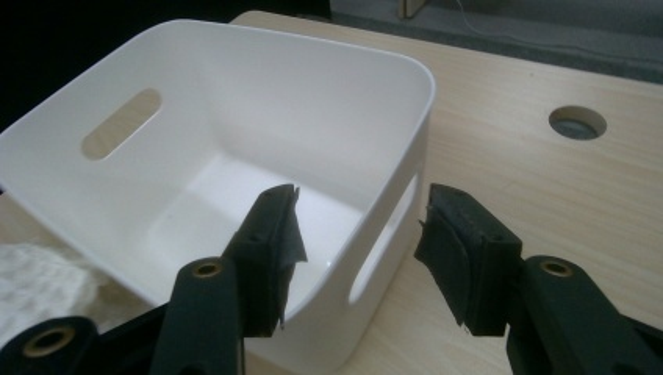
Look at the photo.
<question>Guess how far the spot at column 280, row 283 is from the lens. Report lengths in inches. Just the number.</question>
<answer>3.0</answer>
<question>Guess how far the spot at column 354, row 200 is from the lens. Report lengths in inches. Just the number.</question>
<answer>12.2</answer>
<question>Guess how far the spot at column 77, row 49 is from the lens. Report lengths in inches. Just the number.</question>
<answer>26.7</answer>
